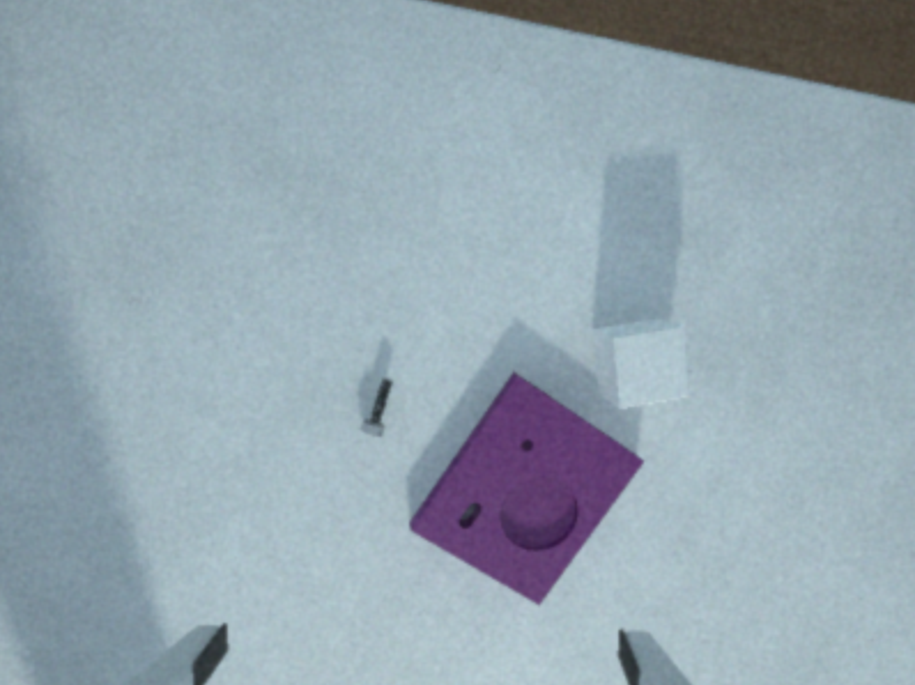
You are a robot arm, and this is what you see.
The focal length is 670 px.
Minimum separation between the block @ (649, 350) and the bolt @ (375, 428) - 4 inches
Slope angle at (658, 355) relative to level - 0 degrees
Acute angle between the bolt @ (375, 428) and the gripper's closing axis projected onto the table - 72 degrees
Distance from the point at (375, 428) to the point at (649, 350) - 5 inches
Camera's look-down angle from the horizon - 81 degrees
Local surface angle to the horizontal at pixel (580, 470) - 0 degrees
